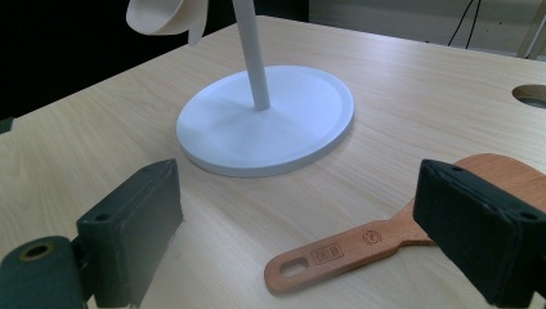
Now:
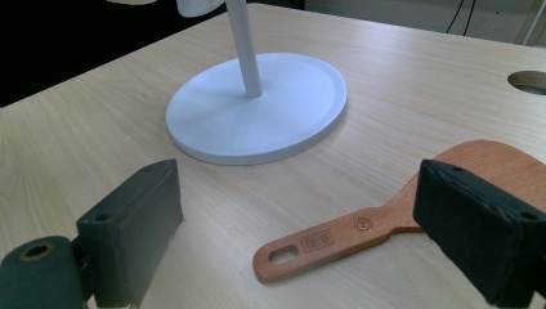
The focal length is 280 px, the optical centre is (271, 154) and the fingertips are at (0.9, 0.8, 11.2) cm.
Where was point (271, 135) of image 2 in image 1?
[280, 147]
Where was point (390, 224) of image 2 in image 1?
[399, 237]
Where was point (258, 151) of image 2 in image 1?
[267, 163]
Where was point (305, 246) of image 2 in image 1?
[315, 258]
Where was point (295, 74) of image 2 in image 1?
[302, 86]
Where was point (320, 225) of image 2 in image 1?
[329, 238]
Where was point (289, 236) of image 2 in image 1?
[300, 248]
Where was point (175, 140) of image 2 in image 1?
[186, 152]
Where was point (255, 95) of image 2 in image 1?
[264, 107]
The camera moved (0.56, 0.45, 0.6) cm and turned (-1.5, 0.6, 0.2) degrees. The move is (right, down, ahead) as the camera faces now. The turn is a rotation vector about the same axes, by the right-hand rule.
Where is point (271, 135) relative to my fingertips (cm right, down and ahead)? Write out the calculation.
In image 1: (280, 147)
Lens distortion: small
Without the rotation = (280, 147) rotated by (1.5, -0.6, -0.2) degrees = (277, 140)
Parallax in x = 277 - 271 = 6 px, too small to triangulate
Depth by eye ~ 26.4 cm
Right of the camera = (x - centre x) * depth / focal length = (271 - 271) * 26.4 / 280 = 0.0 cm
Down from the camera = (y - centre y) * depth / focal length = (135 - 154) * 26.4 / 280 = -1.8 cm
From the fingertips = (right, down, depth) - fingertips = (0.0, -1.8, 26.4) - (0.9, 0.8, 11.2) = (-0.9, -2.6, 15.2) cm
If I closed now, would that point be between the fingertips? no
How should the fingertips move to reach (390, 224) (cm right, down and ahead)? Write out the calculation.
In image 1: (399, 237)
Lens distortion: small
Without the rotation = (399, 237) rotated by (1.5, -0.6, -0.2) degrees = (395, 228)
Parallax in x = 395 - 390 = 5 px, too small to triangulate
Depth by eye ~ 18.3 cm
Right of the camera = (x - centre x) * depth / focal length = (390 - 271) * 18.3 / 280 = 7.8 cm
Down from the camera = (y - centre y) * depth / focal length = (224 - 154) * 18.3 / 280 = 4.6 cm
From the fingertips = (right, down, depth) - fingertips = (7.8, 4.6, 18.3) - (0.9, 0.8, 11.2) = (6.9, 3.8, 7.1) cm
If I closed now, would that point be between the fingertips? no
